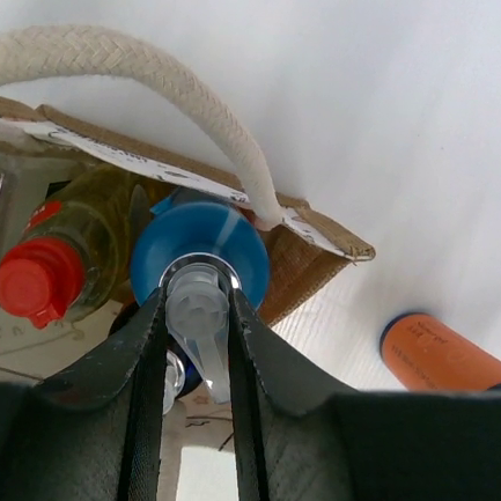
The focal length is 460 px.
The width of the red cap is 3 cm.
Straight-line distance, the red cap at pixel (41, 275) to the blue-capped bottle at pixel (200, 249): 6 cm.
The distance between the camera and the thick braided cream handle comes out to 9 cm.
